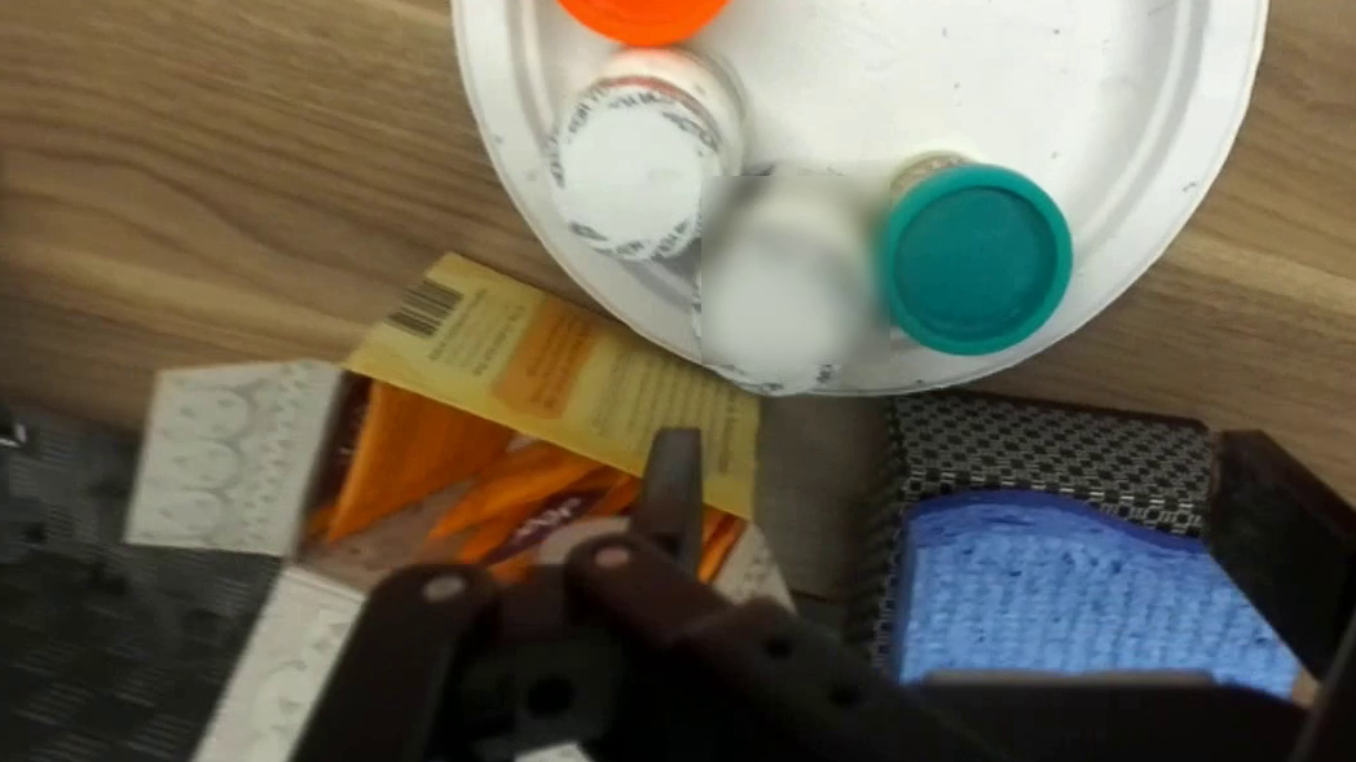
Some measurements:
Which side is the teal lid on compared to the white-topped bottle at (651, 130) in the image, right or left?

right

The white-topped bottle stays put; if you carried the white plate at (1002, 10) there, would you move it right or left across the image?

left

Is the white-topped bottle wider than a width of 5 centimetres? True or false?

false

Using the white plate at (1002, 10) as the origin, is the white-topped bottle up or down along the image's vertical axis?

down

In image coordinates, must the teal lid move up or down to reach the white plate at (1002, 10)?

up

